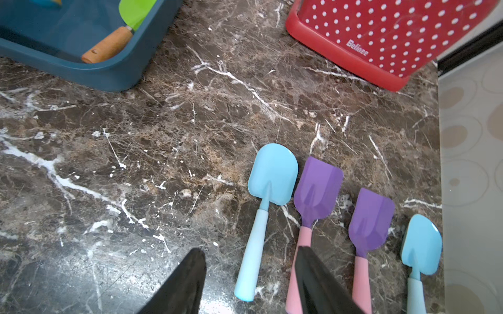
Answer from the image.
> If you removed whichever of the pale blue shovel at column 421, row 245 or the purple shovel at column 317, row 192 is further right in the image, which would remain?
(A) the purple shovel
(B) the pale blue shovel
(A) the purple shovel
> Does moving the purple shovel at column 317, row 192 a short way to the right in the image take it farther from the pale blue shovel at column 421, row 245?
(A) no
(B) yes
(A) no
